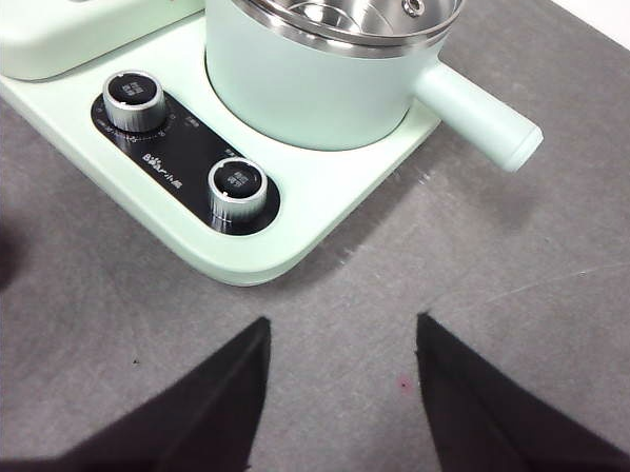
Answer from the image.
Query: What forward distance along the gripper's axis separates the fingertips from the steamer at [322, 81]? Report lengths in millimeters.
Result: 174
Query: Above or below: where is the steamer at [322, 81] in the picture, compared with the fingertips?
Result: above
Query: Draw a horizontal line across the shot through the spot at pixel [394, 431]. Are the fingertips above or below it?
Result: above
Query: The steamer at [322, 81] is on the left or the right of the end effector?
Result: left
